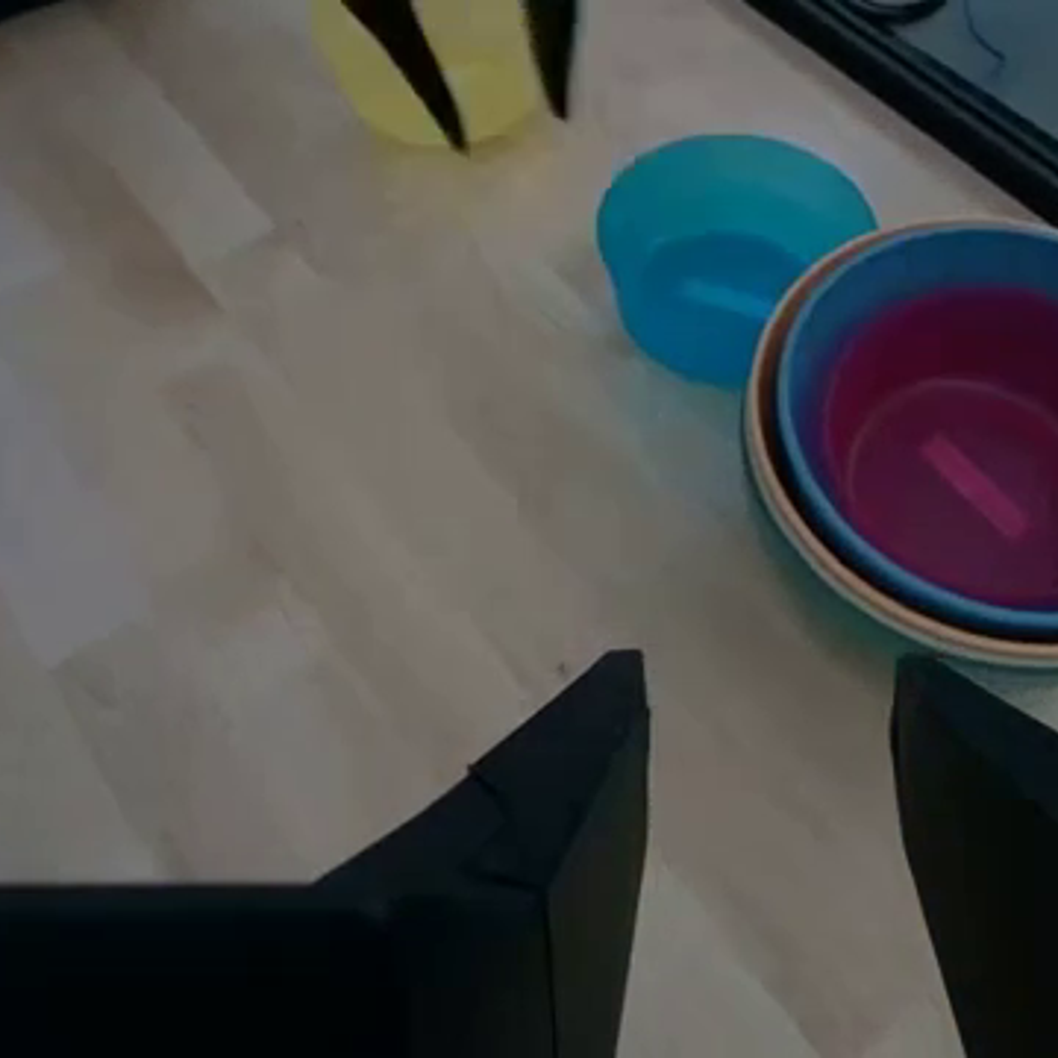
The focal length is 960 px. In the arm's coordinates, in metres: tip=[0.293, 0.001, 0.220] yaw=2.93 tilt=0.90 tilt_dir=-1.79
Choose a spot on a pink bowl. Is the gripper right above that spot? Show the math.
Pink bowl: at (1000, 442)
Going straight down, the gripper lands at: (692, 958)
Error right in the picture ≈ 0.122 m
Error up in the picture ≈ 0.183 m
Picture right, in the arm's axes = (cos(yaw), sin(yaw)) = (cos(2.93), sin(2.93)) = (-0.978, 0.210)
Picture up, in the arm's axes = (-sin(yaw), cos(yaw)) = (-0.210, -0.978)
Move = error right · picture right + error up · picture up = 0.122 · (-0.978, 0.210) + 0.183 · (-0.210, -0.978) = (-0.158, -0.153) m
Goal = tip + move = (0.293, 0.001) + (-0.158, -0.153) = (0.135, -0.152) m
Distance to move = √((-0.158)² + (-0.153)²) = 0.220 m
Lined up (within 0.02 m)? 0.220 ≥ 0.02, so no
